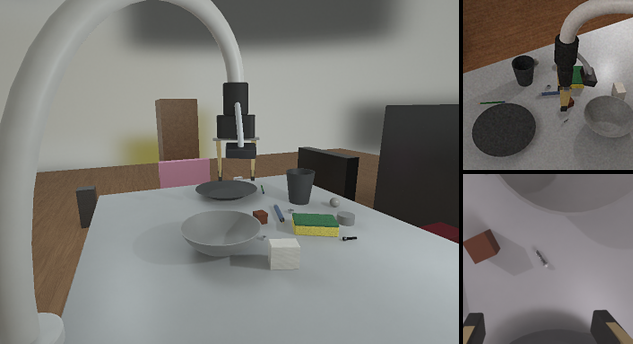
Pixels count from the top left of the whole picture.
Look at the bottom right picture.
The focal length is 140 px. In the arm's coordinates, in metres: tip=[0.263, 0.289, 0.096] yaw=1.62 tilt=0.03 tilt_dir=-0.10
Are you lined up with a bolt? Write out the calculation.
Bolt: at (541, 259)
Where the gripper would land: (531, 266)
Gap right in the picture ≈ 0.014 m
Gap up in the picture ≈ 0.012 m
Picture right, in the arm's axes = (cos(yaw), sin(yaw)) = (cos(1.62), sin(1.62)) = (-0.049, 0.999)
Picture up, in the arm's axes = (-sin(yaw), cos(yaw)) = (-0.999, -0.049)
Move = gap right × picture right + gap up × picture up = 0.014 × (-0.049, 0.999) + 0.012 × (-0.999, -0.049) = (-0.013, 0.013) m
Goal = tip + move = (0.263, 0.289) + (-0.013, 0.013) = (0.250, 0.302) m
Distance to move = √((-0.013)² + 0.013²) = 0.018 m
Lined up (within 0.02 m)? 0.018 < 0.02, so yes
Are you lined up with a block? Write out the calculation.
Block: at (482, 246)
Where the gripper would land: (531, 266)
Gap right in the picture ≈ -0.058 m
Gap up in the picture ≈ 0.037 m
Picture right, in the arm's axes = (cos(yaw), sin(yaw)) = (cos(1.62), sin(1.62)) = (-0.049, 0.999)
Picture up, in the arm's axes = (-sin(yaw), cos(yaw)) = (-0.999, -0.049)
Move = gap right × picture right + gap up × picture up = -0.058 × (-0.049, 0.999) + 0.037 × (-0.999, -0.049) = (-0.034, -0.060) m
Goal = tip + move = (0.263, 0.289) + (-0.034, -0.060) = (0.229, 0.229) m
Distance to move = √((-0.034)² + (-0.060)²) = 0.069 m
Lined up (within 0.02 m)? 0.069 ≥ 0.02, so no
